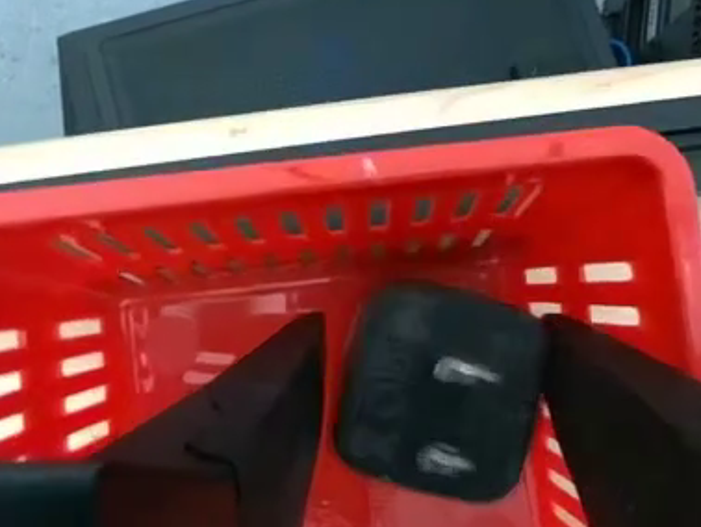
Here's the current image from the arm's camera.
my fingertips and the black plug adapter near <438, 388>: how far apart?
2.0 centimeters
